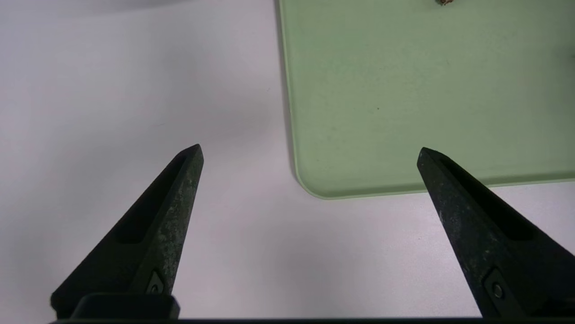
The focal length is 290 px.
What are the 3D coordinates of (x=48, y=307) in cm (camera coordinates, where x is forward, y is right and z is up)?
(35.0, -29.2, -17.5)

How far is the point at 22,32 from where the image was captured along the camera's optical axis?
333 mm

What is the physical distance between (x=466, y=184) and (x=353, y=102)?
21.0 cm

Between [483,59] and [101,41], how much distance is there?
40.4 centimetres

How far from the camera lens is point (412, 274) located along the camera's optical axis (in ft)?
0.989

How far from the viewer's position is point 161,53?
31.6 centimetres

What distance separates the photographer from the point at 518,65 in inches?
10.89

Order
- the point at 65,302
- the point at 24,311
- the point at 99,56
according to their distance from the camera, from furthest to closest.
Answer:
the point at 24,311 → the point at 99,56 → the point at 65,302

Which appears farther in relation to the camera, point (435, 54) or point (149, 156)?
point (149, 156)

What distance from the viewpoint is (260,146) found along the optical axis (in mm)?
310

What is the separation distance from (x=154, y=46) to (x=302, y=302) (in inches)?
12.78

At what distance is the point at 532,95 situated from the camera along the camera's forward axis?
0.908ft

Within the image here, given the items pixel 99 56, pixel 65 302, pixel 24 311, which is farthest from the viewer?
pixel 24 311

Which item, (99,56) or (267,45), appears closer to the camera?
(267,45)

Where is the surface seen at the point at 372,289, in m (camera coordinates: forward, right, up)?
(0.307, 0.091, -0.133)

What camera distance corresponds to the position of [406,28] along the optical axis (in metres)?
0.286

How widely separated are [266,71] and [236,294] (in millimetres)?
246

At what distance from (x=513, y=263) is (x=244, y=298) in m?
0.300

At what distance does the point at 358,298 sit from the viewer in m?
0.309

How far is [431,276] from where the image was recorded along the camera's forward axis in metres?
0.300

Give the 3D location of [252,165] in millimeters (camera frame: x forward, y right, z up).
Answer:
(312, -37, -2)

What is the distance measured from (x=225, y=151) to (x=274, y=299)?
0.564ft

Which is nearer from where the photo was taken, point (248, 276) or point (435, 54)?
point (435, 54)
